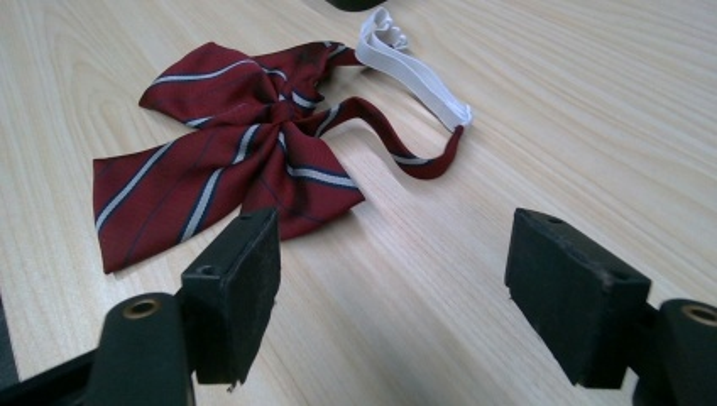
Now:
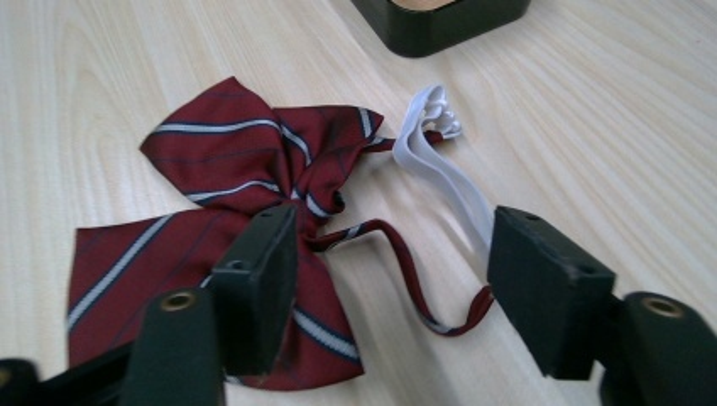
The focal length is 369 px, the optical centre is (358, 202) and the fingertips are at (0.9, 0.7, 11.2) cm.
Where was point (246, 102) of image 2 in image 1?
[226, 54]
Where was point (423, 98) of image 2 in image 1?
[372, 16]
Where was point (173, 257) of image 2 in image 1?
[181, 166]
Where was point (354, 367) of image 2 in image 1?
[354, 195]
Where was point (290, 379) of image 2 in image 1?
[303, 220]
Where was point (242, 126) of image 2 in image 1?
[227, 68]
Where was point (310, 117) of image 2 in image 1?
[283, 56]
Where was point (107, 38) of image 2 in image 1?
[95, 38]
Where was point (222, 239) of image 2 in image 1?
[223, 146]
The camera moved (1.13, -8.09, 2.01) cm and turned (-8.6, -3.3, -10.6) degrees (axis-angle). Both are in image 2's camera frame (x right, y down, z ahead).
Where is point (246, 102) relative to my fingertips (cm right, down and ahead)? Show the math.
In image 1: (226, 54)
Lens distortion: small
Corrected for the turn = (226, 54) rotated by (8.6, 3.3, 10.6) degrees = (276, -33)
Shift in y = -33 − 102 = -135 px
Pixels from centre = -33 − 202 = -235 px
Depth = (focal length × move down − pixels from centre × move ahead) / shift = (369 × (-8.09) − (-235) × 2.01) / (-135) = (-2985.21 − (-472.35)) / (-135) = -2512.86 / (-135) = 18.6 cm
Right of the camera = (x − centre x) × depth / focal length = (246 − 358) × 18.6 / 369 = -5.6 cm
Down from the camera = (y − centre y) × depth / focal length = (102 − 202) × 18.6 / 369 = -5.0 cm
From the fingertips = (right, down, depth) − fingertips = (-5.6, -5.0, 18.6) − (0.9, 0.7, 11.2) = (-6.5, -5.7, 7.4) cm
Is that point where the fingertips would close? no
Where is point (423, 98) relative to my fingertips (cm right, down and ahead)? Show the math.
In image 1: (372, 16)
Lens distortion: small
Corrected for the turn = (372, 16) rotated by (8.6, 3.3, 10.6) degrees = (439, -52)
Shift in y = -52 − 98 = -150 px
Pixels from centre = -52 − 202 = -254 px
Depth = (focal length × move down − pixels from centre × move ahead) / shift = (369 × (-8.09) − (-254) × 2.01) / (-150) = (-2985.21 − (-510.54)) / (-150) = -2474.67 / (-150) = 16.5 cm
Right of the camera = (x − centre x) × depth / focal length = (423 − 358) × 16.5 / 369 = 2.9 cm
Down from the camera = (y − centre y) × depth / focal length = (98 − 202) × 16.5 / 369 = -4.7 cm
From the fingertips = (right, down, depth) − fingertips = (2.9, -4.7, 16.5) − (0.9, 0.7, 11.2) = (2.0, -5.4, 5.3) cm
Is that point where the fingertips would close? no
